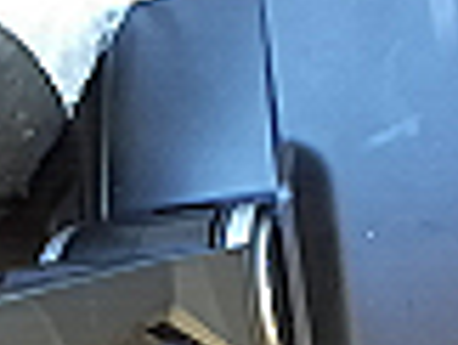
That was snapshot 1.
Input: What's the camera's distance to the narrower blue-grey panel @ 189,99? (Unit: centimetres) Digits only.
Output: 51.2
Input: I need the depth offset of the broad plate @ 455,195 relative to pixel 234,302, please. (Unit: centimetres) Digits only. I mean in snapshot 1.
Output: 7.6
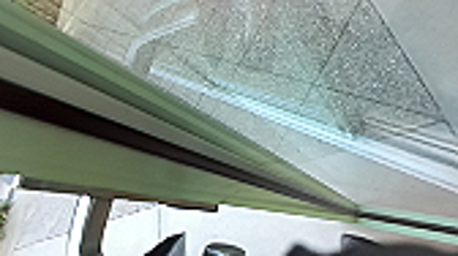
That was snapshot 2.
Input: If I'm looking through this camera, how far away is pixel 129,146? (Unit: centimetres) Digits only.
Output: 15.0
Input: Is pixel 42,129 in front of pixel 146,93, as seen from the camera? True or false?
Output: true
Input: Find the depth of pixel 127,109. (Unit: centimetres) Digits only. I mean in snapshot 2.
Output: 14.9
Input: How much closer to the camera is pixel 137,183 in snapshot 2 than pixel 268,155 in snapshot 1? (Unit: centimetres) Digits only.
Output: 28.9
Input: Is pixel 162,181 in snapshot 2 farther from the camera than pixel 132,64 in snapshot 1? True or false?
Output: false
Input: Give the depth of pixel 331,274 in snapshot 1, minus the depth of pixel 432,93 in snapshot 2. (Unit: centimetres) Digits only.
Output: -55.5
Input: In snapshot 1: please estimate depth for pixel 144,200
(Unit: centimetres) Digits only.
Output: 49.5
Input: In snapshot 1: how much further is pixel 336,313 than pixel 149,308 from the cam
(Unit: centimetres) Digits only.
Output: 14.0
